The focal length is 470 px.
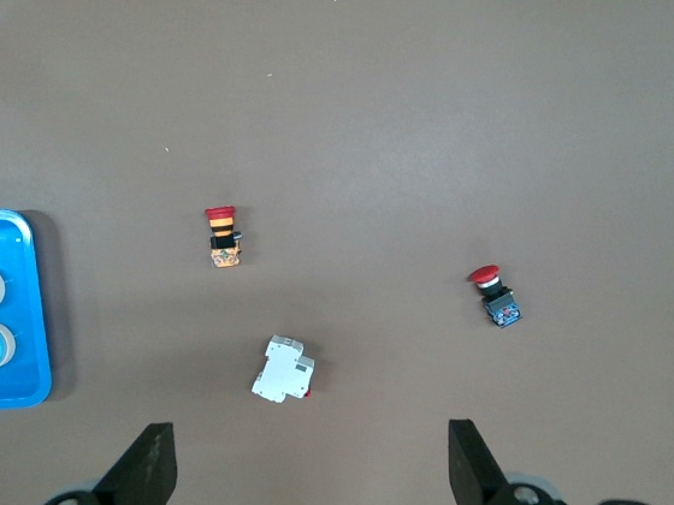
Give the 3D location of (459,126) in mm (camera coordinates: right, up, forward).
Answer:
(160, 165, 609)

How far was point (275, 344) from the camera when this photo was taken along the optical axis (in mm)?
602

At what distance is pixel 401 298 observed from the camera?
0.63 metres

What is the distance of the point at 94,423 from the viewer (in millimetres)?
650

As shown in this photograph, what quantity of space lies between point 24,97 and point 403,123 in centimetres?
49.8

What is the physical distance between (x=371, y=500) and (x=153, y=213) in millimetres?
504

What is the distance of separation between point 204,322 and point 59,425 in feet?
0.84

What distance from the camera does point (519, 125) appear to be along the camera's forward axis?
60.8 centimetres

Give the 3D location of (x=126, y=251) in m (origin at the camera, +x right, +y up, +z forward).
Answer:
(-0.283, 0.001, 0.629)

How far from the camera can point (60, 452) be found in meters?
0.65

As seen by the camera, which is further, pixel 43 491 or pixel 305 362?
pixel 43 491

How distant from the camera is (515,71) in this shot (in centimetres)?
60.3

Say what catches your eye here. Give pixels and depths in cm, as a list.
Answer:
- tray (4, 391): 63.9 cm

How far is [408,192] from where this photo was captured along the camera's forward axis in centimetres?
61.8

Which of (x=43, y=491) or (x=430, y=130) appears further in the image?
(x=43, y=491)

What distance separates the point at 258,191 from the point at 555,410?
0.51 metres

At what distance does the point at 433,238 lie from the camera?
623mm
